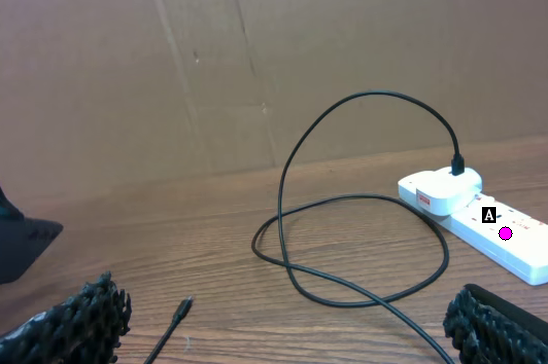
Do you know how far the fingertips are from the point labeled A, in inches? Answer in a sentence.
The distance from the fingertips to the point labeled A is 12.4 in.
